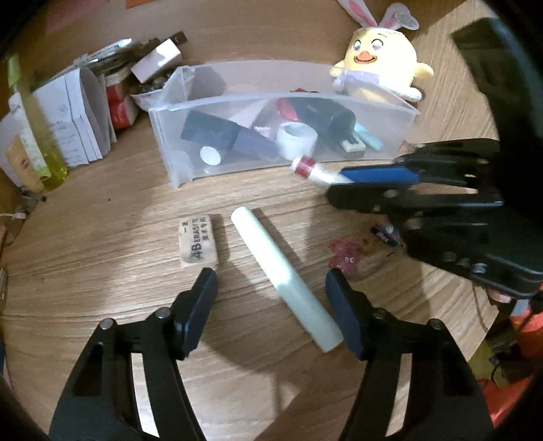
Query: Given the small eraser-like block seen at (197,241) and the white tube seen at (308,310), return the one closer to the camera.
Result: the white tube
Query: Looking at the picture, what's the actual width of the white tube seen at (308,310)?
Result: 1.5 cm
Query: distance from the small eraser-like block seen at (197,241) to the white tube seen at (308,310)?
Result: 8.1 cm
